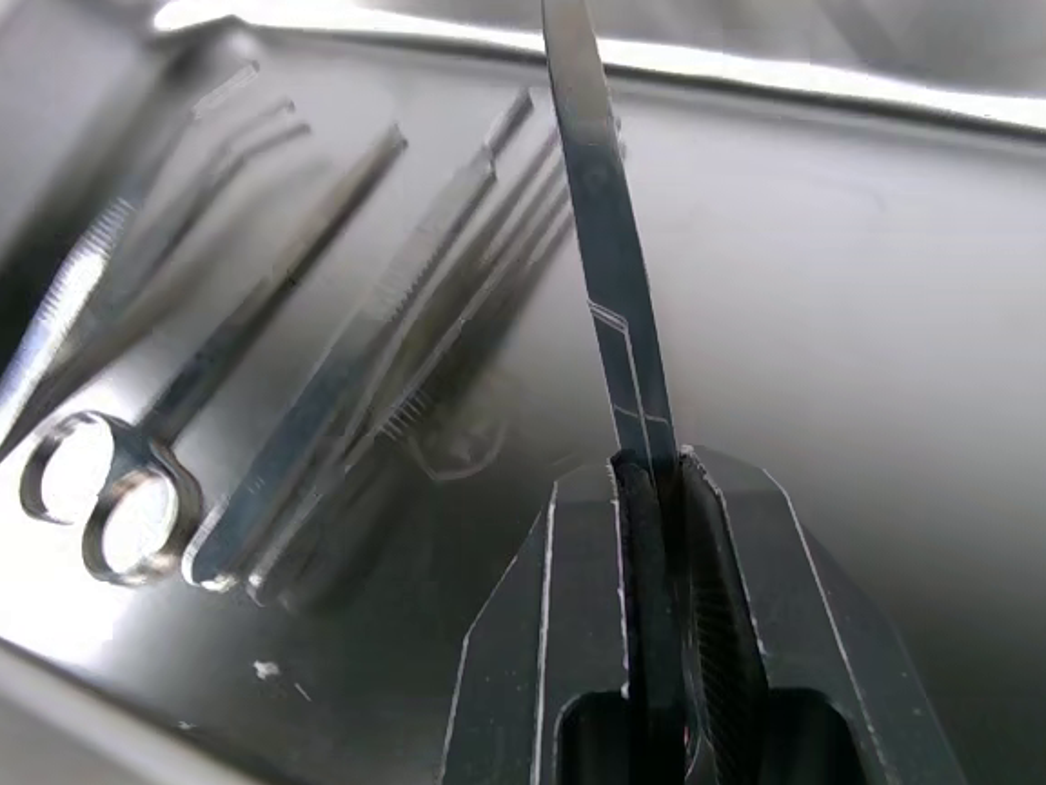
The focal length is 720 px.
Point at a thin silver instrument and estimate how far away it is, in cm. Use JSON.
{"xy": [325, 417], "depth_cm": 15.2}
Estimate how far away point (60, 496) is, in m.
0.155
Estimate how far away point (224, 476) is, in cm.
15.1
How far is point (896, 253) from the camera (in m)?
0.141
